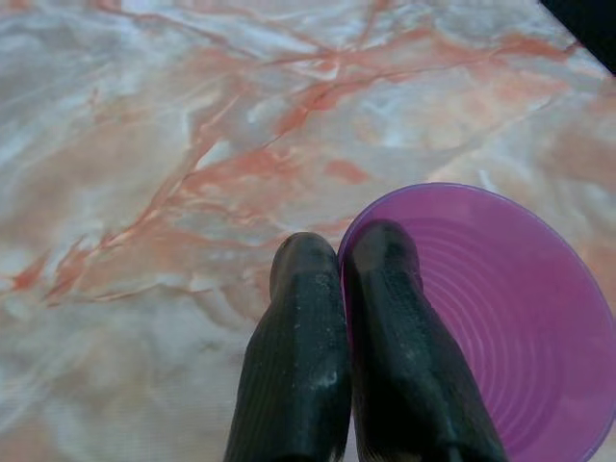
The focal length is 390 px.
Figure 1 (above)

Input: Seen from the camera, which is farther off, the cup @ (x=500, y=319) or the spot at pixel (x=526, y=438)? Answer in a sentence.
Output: Out of the cup @ (x=500, y=319) and the spot at pixel (x=526, y=438), the one further from the camera is the cup @ (x=500, y=319).
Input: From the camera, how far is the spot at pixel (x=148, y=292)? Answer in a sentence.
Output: The camera sees the spot at pixel (x=148, y=292) at a depth of 18.4 centimeters.
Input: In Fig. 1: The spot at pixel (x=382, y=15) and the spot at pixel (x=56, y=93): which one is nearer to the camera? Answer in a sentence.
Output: Looking at the spot at pixel (x=382, y=15) and the spot at pixel (x=56, y=93), the camera sits closer to the spot at pixel (x=56, y=93).
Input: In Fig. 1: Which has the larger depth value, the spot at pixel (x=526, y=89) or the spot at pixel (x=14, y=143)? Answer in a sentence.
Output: For the spot at pixel (x=526, y=89) versus the spot at pixel (x=14, y=143), the deeper object is the spot at pixel (x=526, y=89).
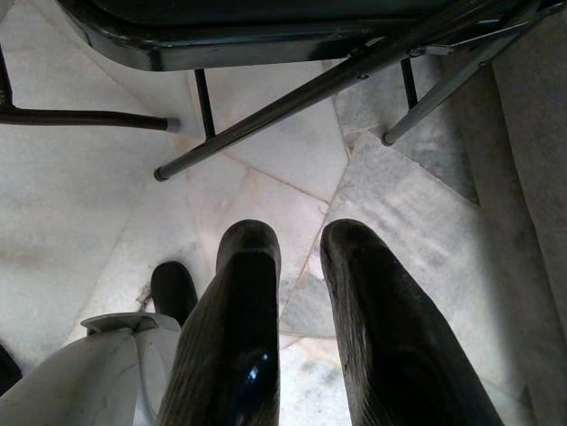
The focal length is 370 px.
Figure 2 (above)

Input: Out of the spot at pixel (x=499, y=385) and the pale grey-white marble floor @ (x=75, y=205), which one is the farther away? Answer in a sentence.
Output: Between the pale grey-white marble floor @ (x=75, y=205) and the spot at pixel (x=499, y=385), the one that lies farther from the camera is the spot at pixel (x=499, y=385).
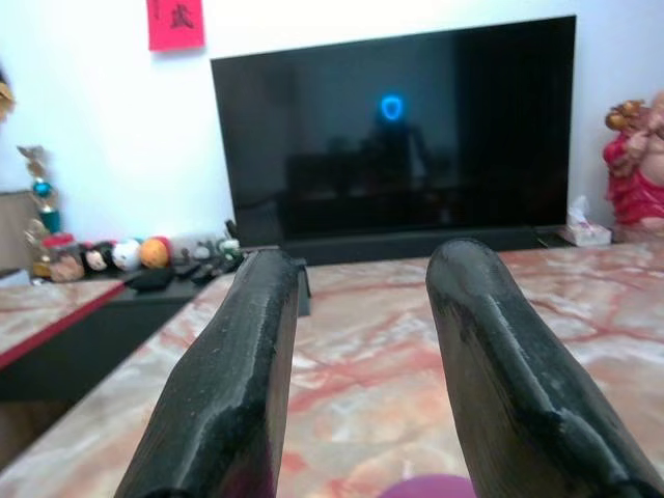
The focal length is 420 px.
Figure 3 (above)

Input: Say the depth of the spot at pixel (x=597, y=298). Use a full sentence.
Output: The distance between the camera and the spot at pixel (x=597, y=298) comes out to 55.1 centimeters.
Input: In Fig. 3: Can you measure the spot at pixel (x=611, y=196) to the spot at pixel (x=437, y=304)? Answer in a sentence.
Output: The real-world distance between the spot at pixel (x=611, y=196) and the spot at pixel (x=437, y=304) is approximately 142.9 centimeters.
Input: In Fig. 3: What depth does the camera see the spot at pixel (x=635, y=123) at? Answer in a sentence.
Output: The z-distance from the camera to the spot at pixel (x=635, y=123) is 119.1 centimeters.
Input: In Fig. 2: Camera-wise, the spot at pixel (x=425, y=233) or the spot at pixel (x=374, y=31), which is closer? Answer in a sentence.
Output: Of the spot at pixel (x=425, y=233) and the spot at pixel (x=374, y=31), the lower depth value goes to the spot at pixel (x=374, y=31).
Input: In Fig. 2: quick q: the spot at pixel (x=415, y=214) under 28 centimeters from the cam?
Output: No
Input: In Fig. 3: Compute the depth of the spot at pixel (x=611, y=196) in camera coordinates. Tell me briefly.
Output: The depth of the spot at pixel (x=611, y=196) is 125.3 centimeters.
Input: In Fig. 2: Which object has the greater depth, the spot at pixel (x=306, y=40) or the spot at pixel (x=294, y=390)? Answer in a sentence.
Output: Comparing the spot at pixel (x=294, y=390) and the spot at pixel (x=306, y=40), the more distant object is the spot at pixel (x=294, y=390).
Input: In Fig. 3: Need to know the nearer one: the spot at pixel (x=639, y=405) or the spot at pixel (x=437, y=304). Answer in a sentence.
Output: Checking the spot at pixel (x=639, y=405) against the spot at pixel (x=437, y=304), the one with less depth is the spot at pixel (x=437, y=304).
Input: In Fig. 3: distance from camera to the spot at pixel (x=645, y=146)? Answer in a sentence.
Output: The range from the camera to the spot at pixel (x=645, y=146) is 114.7 centimeters.
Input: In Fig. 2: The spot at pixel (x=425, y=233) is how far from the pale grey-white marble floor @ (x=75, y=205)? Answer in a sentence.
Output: The estimated distance from the spot at pixel (x=425, y=233) to the pale grey-white marble floor @ (x=75, y=205) is 62.6 centimeters.
